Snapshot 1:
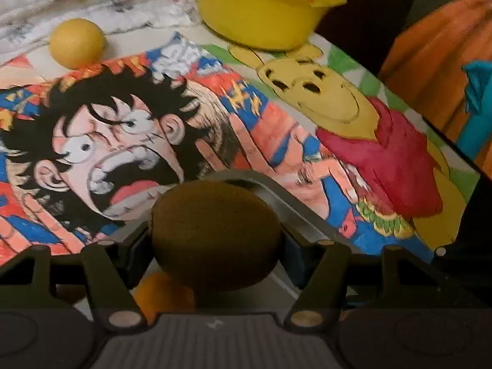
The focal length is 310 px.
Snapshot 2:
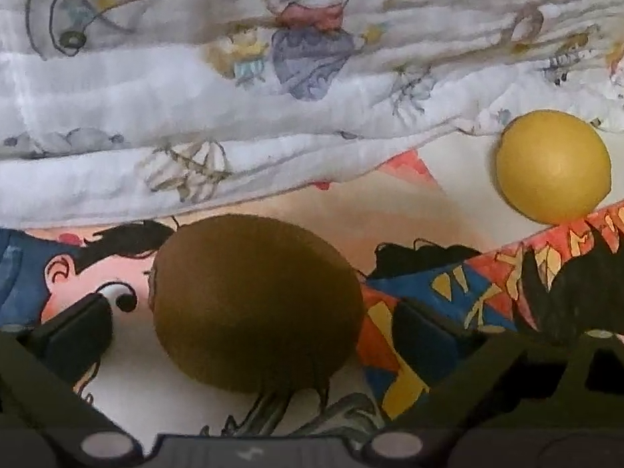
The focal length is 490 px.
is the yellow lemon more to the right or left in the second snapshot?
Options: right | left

right

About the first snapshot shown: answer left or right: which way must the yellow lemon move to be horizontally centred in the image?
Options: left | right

right

